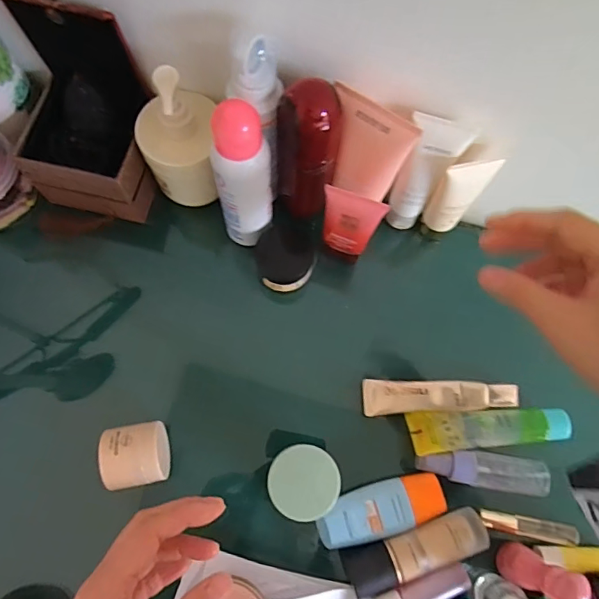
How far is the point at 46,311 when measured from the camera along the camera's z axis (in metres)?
0.938

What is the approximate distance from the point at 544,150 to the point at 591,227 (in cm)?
73.4

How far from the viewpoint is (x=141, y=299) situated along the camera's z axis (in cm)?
106.0

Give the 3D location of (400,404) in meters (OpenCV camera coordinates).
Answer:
(0.095, 0.098, 0.447)

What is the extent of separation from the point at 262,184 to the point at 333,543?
30.4 cm

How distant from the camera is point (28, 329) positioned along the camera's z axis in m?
0.936

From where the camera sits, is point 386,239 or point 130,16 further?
point 386,239

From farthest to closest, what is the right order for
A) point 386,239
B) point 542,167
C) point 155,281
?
point 155,281, point 542,167, point 386,239

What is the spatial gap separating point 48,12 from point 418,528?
50.4 cm

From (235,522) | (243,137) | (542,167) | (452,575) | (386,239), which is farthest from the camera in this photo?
(542,167)

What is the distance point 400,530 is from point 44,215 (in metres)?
0.455

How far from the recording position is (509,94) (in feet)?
2.896

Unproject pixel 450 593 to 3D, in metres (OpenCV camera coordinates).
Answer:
(0.123, 0.239, 0.390)

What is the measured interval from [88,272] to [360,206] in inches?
27.64

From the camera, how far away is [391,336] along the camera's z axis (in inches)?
25.70

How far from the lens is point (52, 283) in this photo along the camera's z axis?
0.923 metres

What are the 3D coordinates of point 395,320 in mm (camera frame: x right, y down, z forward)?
(130, 28, 646)

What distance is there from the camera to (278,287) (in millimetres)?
472

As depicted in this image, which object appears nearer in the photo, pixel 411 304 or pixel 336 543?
pixel 336 543

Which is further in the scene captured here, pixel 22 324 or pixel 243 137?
pixel 22 324

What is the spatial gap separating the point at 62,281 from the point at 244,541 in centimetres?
58.3

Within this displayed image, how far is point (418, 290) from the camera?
0.627 metres

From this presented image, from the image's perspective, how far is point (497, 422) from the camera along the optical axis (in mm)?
423
